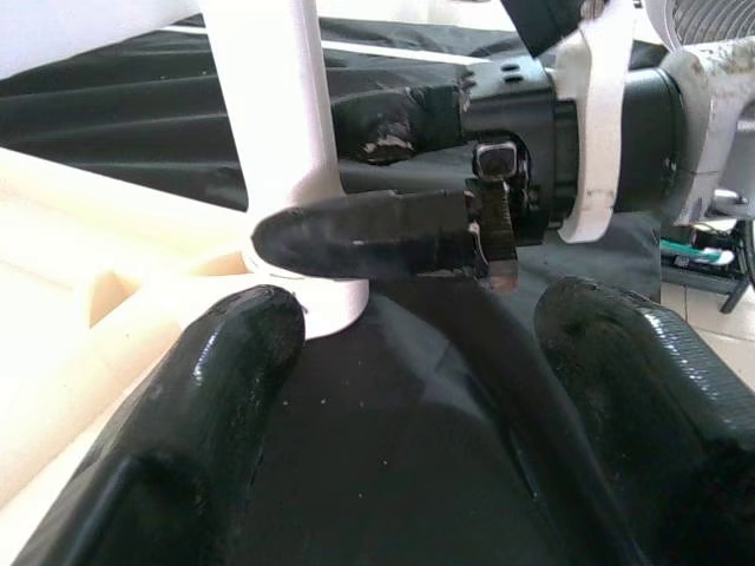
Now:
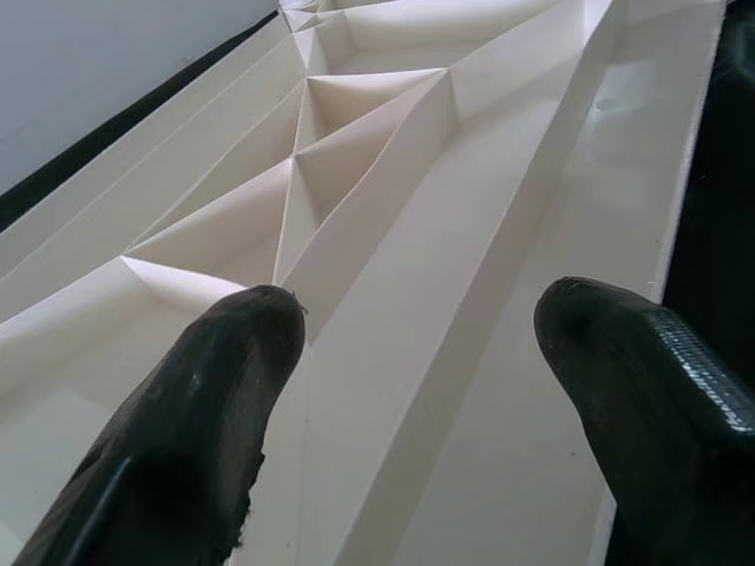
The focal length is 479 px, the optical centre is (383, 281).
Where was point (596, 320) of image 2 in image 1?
on the gripper
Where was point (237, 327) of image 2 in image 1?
on the gripper
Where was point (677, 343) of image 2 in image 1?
on the gripper
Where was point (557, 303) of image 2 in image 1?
on the gripper
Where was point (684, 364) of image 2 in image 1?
on the gripper
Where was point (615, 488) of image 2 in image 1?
on the gripper
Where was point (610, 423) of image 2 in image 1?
on the gripper
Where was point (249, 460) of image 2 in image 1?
on the gripper
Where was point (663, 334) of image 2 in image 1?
on the gripper
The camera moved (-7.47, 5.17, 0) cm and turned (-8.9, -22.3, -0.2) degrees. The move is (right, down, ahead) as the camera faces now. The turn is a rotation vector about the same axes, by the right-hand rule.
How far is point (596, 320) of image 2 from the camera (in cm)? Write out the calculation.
Same point in image 1: it moves with the camera, so can't triangulate
Depth ≈ 7.9 cm
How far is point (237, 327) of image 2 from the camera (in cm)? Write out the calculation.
Same point in image 1: it moves with the camera, so can't triangulate
Depth ≈ 7.5 cm
